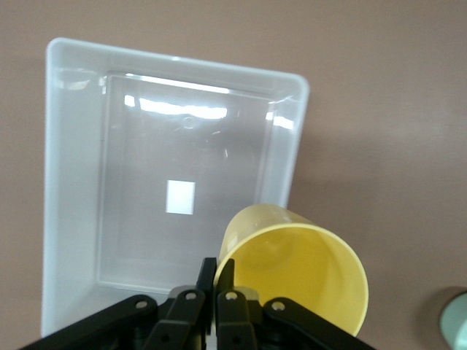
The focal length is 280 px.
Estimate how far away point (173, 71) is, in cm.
31.6
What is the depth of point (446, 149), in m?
0.384
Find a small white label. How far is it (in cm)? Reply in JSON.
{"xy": [180, 191], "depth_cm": 38.4}
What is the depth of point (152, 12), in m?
0.341
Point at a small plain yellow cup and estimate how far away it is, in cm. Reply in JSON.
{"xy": [286, 257], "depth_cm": 21.4}
